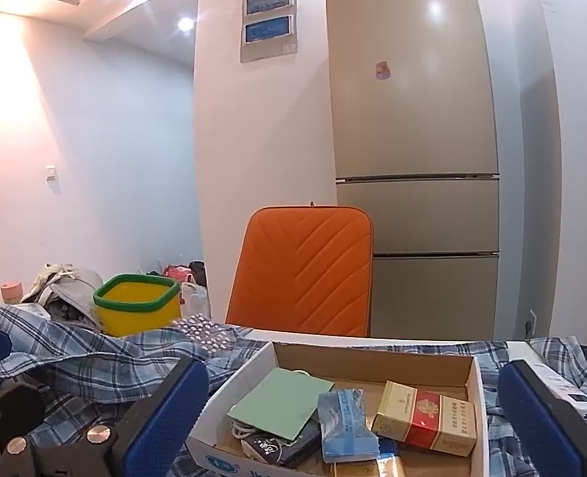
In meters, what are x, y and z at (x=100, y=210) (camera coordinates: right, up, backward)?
(-1.655, 0.253, -2.604)

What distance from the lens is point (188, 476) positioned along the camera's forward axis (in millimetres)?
241

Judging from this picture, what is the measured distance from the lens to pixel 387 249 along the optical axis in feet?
3.534

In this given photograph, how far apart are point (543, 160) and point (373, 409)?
1.248 meters

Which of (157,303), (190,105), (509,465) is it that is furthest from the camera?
(190,105)

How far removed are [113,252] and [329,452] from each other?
3.010 metres

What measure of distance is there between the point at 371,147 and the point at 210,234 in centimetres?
117.8

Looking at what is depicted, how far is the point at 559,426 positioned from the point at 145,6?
2.922m

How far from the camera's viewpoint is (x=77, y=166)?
92.75 inches

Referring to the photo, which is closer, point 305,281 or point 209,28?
point 305,281

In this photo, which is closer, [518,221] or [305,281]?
[305,281]

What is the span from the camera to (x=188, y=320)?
50.8cm

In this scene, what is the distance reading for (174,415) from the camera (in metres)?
0.085

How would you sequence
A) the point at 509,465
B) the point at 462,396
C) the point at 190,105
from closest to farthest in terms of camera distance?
the point at 509,465 → the point at 462,396 → the point at 190,105

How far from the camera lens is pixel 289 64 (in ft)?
5.286

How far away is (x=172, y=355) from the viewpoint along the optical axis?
1.321ft

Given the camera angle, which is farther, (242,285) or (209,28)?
(209,28)

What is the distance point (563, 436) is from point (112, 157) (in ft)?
10.543

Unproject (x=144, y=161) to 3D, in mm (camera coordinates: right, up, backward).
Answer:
(-1442, 737, -3028)

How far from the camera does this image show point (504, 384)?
8.8cm

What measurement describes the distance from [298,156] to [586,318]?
147.7cm

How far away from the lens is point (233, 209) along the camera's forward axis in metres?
1.863

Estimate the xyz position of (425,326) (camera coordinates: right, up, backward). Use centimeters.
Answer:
(44.0, -29.7, -107.3)
